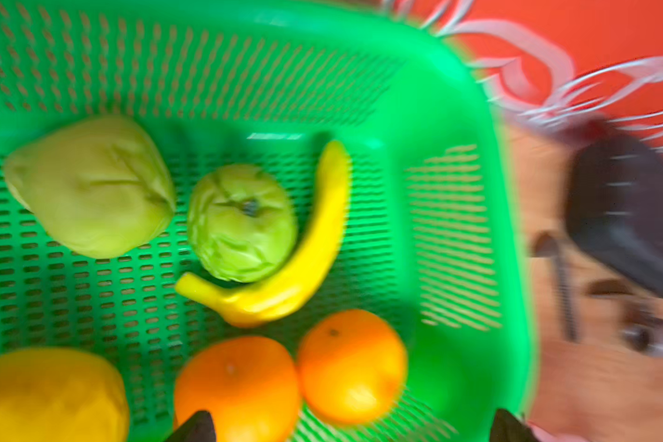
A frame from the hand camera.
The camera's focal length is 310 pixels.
Prompt: Is more or less of the lemon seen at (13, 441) found on the photo's left half than on its right half?
1. less 2. more
Response: 2.

Prompt: Someone behind the camera is looking at the lemon. Which way should they turn their head to see the green fruit seen at (242, 218), left or right?
1. left 2. right
Response: 2.

